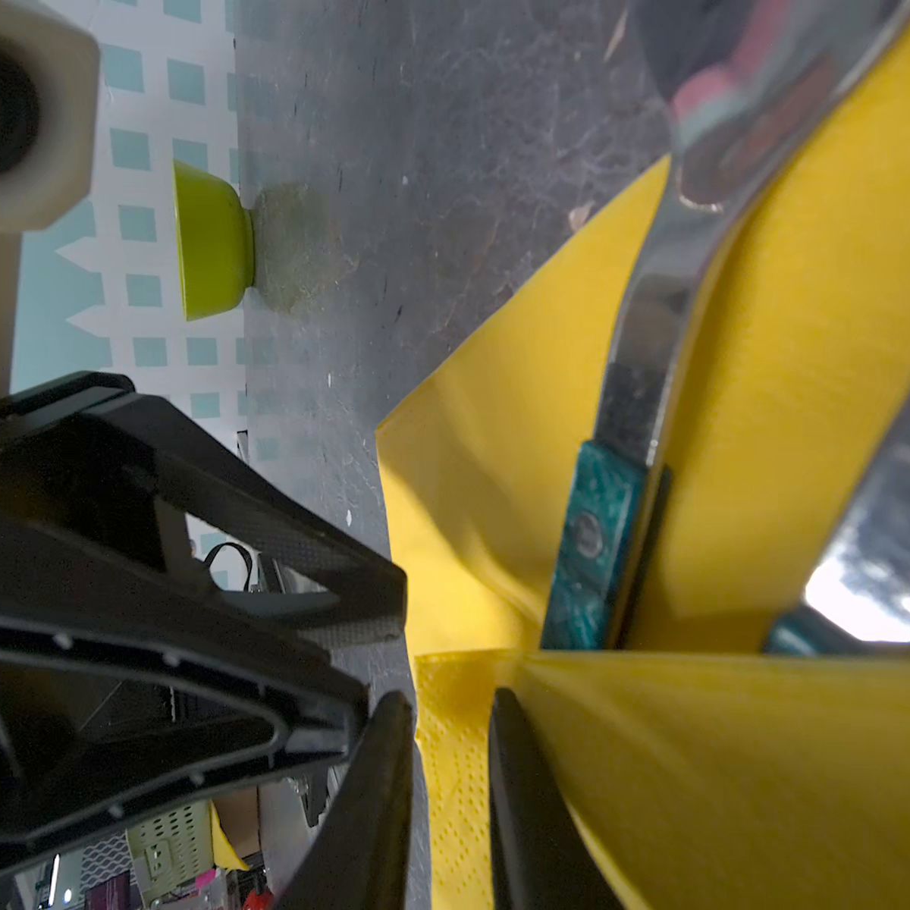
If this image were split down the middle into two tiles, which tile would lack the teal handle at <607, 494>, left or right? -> left
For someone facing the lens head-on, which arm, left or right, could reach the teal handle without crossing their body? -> left
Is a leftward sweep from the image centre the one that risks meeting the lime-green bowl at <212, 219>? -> yes
